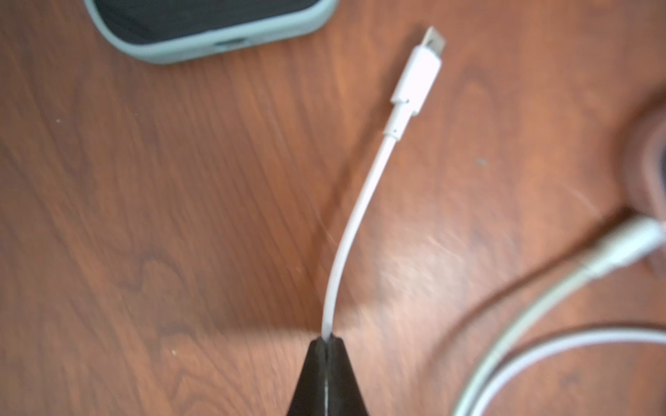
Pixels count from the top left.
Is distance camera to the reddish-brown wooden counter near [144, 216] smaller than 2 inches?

no

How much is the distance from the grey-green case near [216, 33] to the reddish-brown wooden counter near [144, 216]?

2.7 inches

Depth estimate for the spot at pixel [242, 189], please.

3.5 inches

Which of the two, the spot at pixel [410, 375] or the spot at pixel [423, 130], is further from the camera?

the spot at pixel [410, 375]

